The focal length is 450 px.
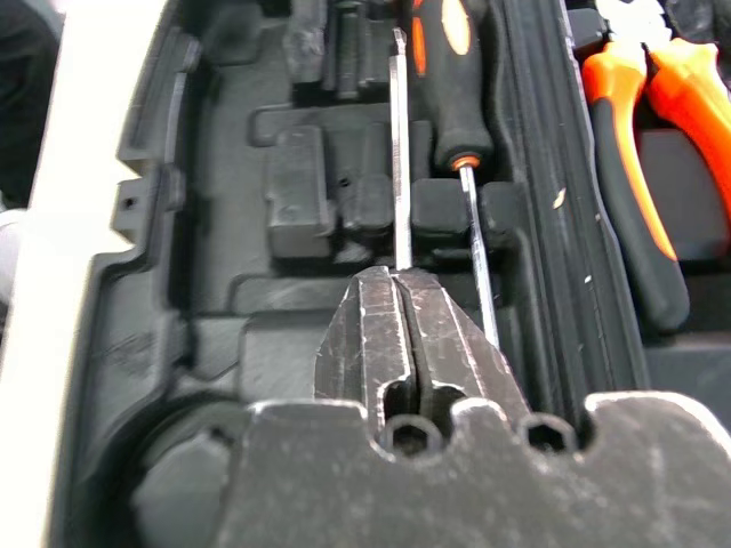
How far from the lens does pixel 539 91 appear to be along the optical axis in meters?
0.15

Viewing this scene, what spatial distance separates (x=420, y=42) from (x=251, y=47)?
79mm

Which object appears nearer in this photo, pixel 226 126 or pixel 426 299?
pixel 426 299

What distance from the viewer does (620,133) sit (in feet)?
0.48

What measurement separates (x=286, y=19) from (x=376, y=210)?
0.402 feet

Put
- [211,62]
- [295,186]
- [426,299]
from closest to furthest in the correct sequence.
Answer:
1. [426,299]
2. [295,186]
3. [211,62]

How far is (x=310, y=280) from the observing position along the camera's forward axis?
0.15 meters

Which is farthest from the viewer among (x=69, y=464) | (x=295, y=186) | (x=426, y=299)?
(x=295, y=186)

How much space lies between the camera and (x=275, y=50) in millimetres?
201

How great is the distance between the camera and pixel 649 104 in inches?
6.57

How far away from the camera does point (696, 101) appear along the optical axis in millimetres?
152

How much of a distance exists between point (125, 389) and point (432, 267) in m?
0.10

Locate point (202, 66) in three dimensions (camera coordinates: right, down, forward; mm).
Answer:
(-67, -87, 190)

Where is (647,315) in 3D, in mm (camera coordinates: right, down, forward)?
(80, 12, 124)

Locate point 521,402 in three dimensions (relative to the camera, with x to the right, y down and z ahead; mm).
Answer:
(22, 18, 61)

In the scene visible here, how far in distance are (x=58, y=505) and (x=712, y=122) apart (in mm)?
228

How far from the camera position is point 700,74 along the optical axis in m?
0.15

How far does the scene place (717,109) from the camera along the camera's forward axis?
0.486ft

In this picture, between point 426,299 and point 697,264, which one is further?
point 697,264

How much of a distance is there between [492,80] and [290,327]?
0.11 metres

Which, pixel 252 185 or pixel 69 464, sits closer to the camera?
pixel 69 464

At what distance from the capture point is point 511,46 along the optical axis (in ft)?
0.53

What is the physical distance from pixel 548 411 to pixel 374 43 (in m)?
0.16
